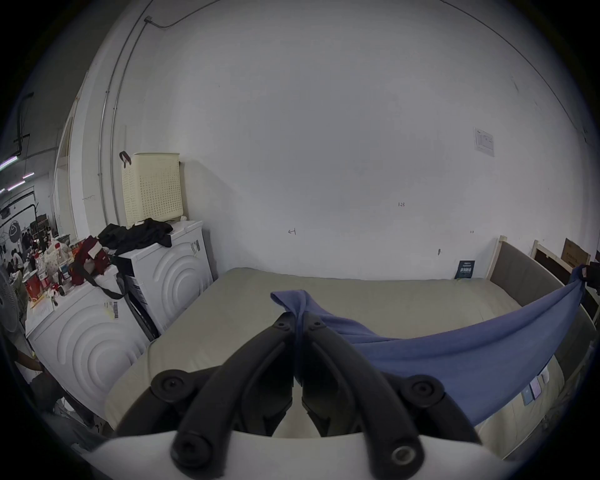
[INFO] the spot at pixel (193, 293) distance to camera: 0.95m
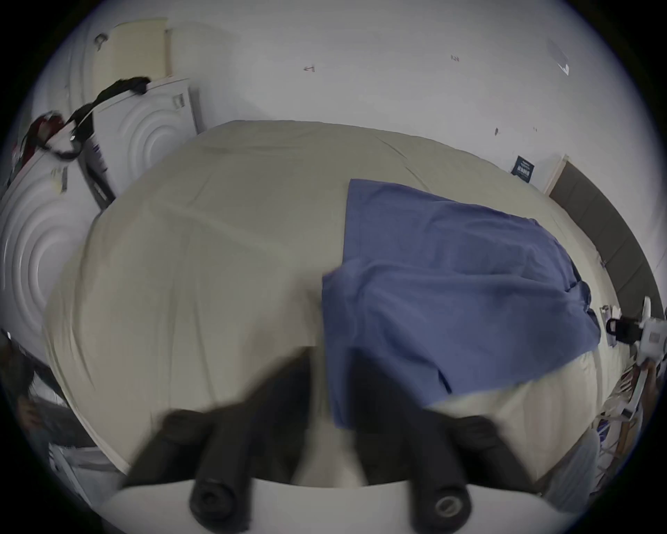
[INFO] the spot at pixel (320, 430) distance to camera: 0.12m
